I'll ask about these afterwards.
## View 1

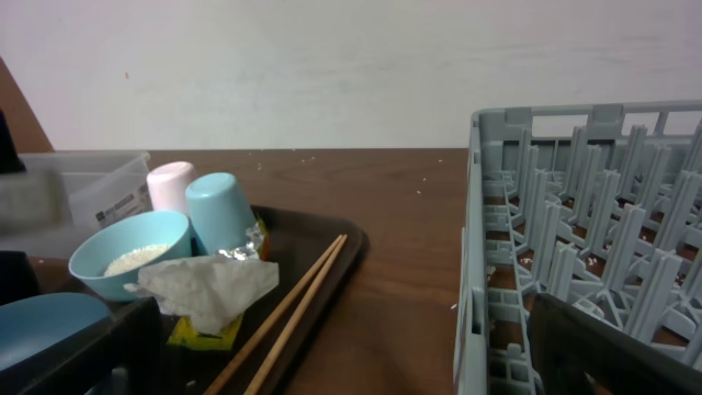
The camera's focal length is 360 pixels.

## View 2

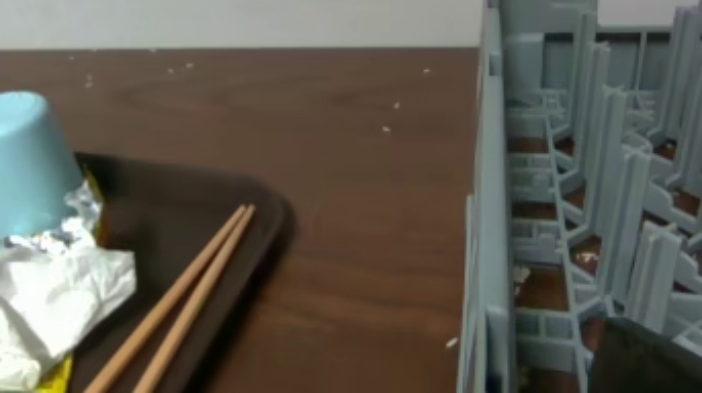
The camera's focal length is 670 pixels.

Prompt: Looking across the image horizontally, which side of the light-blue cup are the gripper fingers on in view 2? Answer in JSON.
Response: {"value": "right"}

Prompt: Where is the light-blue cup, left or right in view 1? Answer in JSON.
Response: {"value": "left"}

